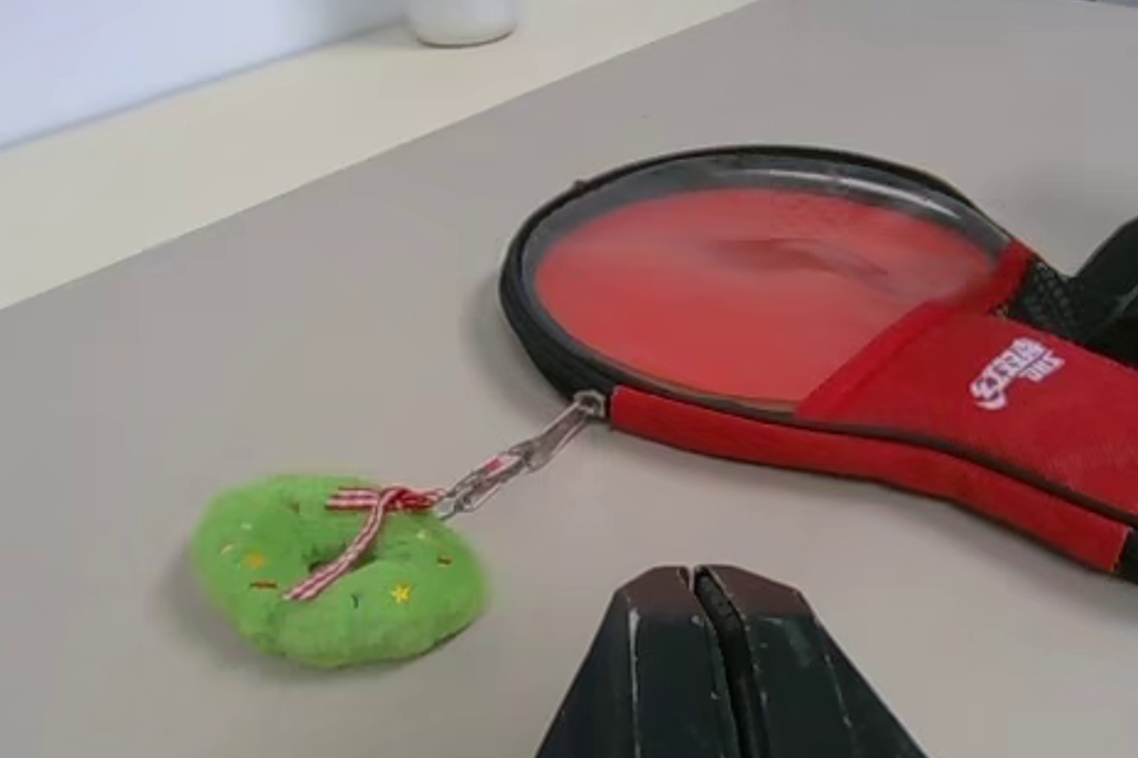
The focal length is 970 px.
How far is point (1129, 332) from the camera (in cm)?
29.0
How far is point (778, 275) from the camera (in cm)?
34.4
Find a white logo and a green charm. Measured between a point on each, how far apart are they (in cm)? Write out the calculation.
White logo: pixel (1031, 359), depth ~ 26.8 cm
Green charm: pixel (420, 587), depth ~ 22.7 cm
Offset across the image ~ 17.3 cm
Depth offset = 26.8 - 22.7 = 4.1 cm
Total distance = sqrt(offset across the image**2 + depth offset**2) = sqrt(17.3**2 + 4.1**2) = 17.8 cm
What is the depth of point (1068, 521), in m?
0.238
